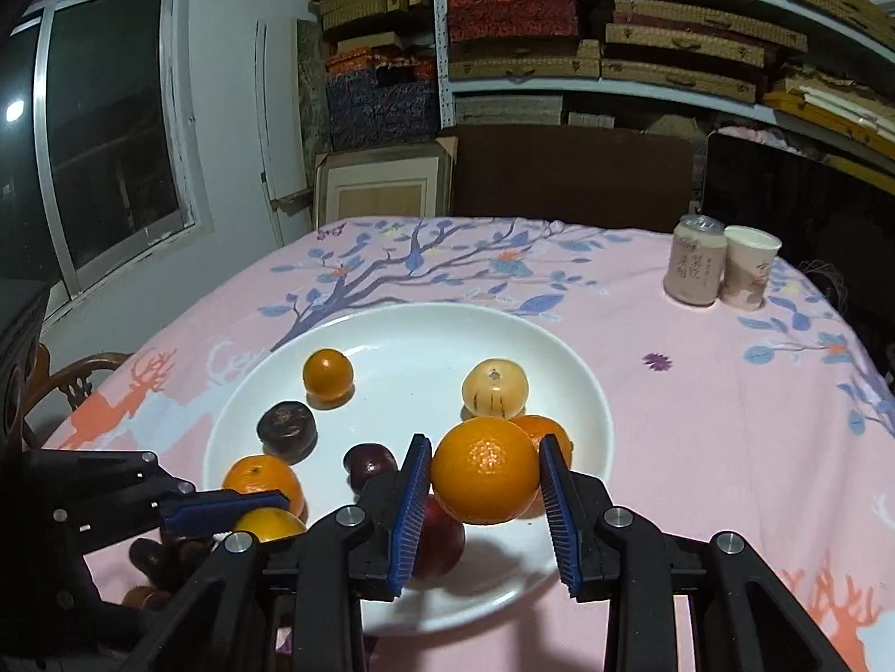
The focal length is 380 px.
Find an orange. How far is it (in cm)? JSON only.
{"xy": [485, 464], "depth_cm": 10.8}
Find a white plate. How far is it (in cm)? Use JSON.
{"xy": [413, 355], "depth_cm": 30.5}
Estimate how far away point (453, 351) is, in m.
0.305
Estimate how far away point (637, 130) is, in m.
1.090
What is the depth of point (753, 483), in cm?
19.1
